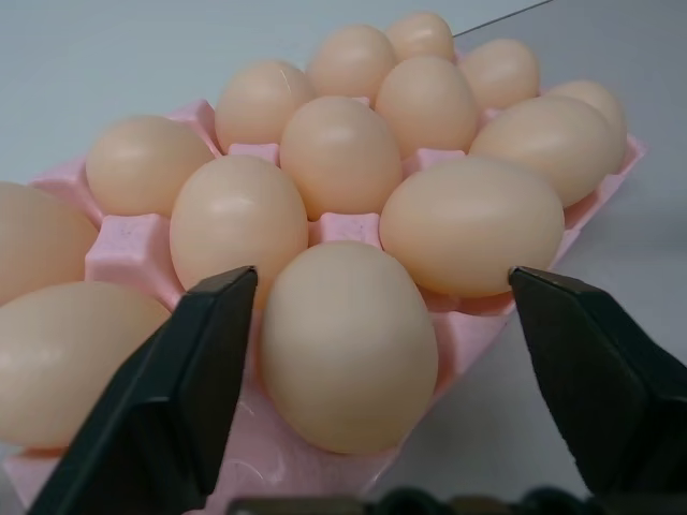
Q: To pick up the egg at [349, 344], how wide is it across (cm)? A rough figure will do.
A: approximately 4 centimetres
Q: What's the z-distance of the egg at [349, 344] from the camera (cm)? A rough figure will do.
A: approximately 8 centimetres
